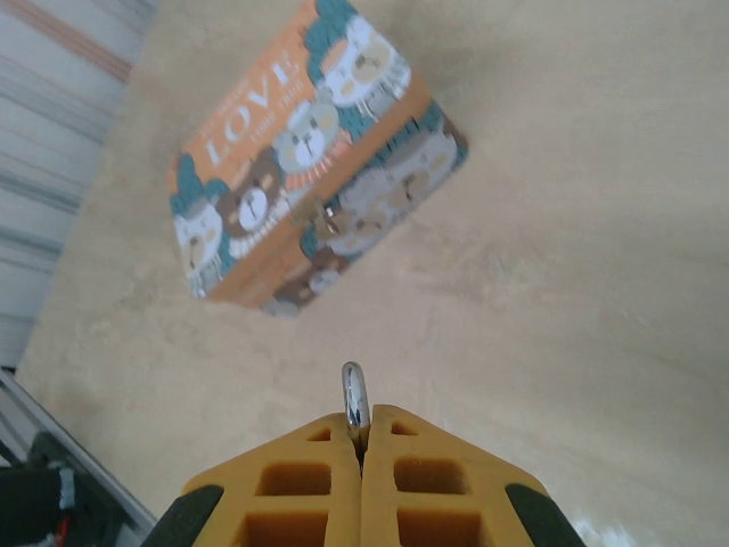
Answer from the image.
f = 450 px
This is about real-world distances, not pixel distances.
- pixel (336, 219) → pixel (136, 260) length: 31.7 centimeters
- pixel (136, 260) depth value: 47.4 centimeters
- larger camera distance pixel (485, 155) or pixel (611, 105): pixel (485, 155)
